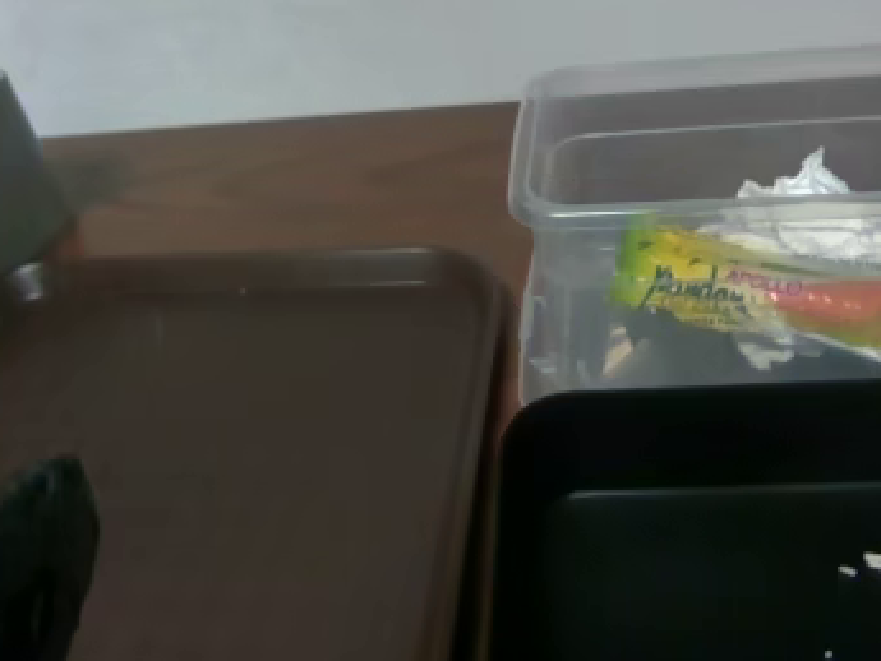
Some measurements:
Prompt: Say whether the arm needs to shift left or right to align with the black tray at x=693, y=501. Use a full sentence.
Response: With respect to the fingers, the black tray at x=693, y=501 is located on the right.

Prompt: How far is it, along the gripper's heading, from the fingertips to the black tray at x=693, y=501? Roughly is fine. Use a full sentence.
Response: Along where the gripper points, the separation between its tips and the black tray at x=693, y=501 is 0.15 meters.

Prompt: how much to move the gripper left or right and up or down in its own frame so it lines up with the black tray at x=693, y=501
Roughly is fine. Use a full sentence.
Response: The gripper should go 0.07 meters to the right and 0.14 meters down.

